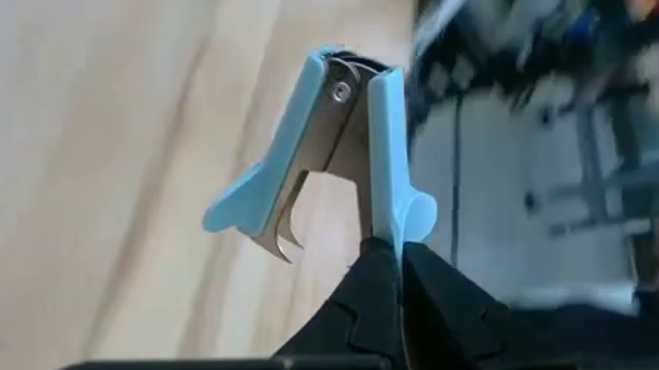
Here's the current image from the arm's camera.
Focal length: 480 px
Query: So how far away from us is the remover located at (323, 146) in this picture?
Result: 12.1 centimeters
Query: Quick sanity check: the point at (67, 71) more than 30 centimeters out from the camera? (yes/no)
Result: no
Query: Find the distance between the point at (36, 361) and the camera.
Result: 20.2 centimeters
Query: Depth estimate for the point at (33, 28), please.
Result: 22.8 centimeters
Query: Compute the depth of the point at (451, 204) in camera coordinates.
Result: 248.2 centimeters
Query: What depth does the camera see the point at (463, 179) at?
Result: 268.1 centimeters
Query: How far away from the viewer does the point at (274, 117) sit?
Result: 34.5 centimeters
